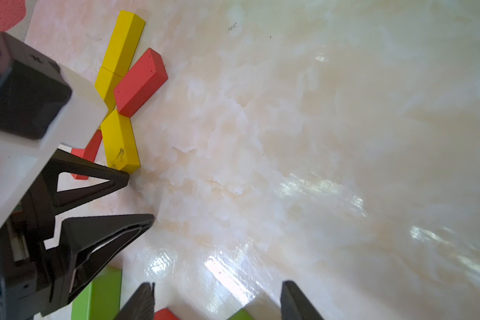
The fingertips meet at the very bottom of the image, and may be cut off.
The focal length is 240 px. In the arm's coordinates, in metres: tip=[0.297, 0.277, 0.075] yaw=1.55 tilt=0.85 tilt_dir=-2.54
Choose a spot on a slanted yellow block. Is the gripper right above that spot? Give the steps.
Slanted yellow block: at (109, 79)
Going straight down, the gripper lands at: (273, 266)
Offset right in the picture ≈ -0.169 m
Offset up in the picture ≈ 0.160 m
Picture right, in the arm's axes = (cos(yaw), sin(yaw)) = (cos(1.55), sin(1.55)) = (0.021, 1.000)
Picture up, in the arm's axes = (-sin(yaw), cos(yaw)) = (-1.000, 0.021)
Move = offset right * picture right + offset up * picture up = -0.169 * (0.021, 1.000) + 0.160 * (-1.000, 0.021) = (-0.164, -0.166) m
Goal = tip + move = (0.297, 0.277) + (-0.164, -0.166) = (0.133, 0.111) m
Length of the move = sqrt((-0.164)^2 + (-0.166)^2) = 0.233 m
Lined up (within 0.02 m)? 0.233 >= 0.02, so no
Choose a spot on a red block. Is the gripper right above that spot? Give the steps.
Red block: at (145, 77)
Going straight down, the gripper lands at: (273, 266)
Offset right in the picture ≈ -0.109 m
Offset up in the picture ≈ 0.143 m
Picture right, in the arm's axes = (cos(yaw), sin(yaw)) = (cos(1.55), sin(1.55)) = (0.021, 1.000)
Picture up, in the arm's axes = (-sin(yaw), cos(yaw)) = (-1.000, 0.021)
Move = offset right * picture right + offset up * picture up = -0.109 * (0.021, 1.000) + 0.143 * (-1.000, 0.021) = (-0.145, -0.106) m
Goal = tip + move = (0.297, 0.277) + (-0.145, -0.106) = (0.152, 0.171) m
Length of the move = sqrt((-0.145)^2 + (-0.106)^2) = 0.180 m
Lined up (within 0.02 m)? 0.180 >= 0.02, so no
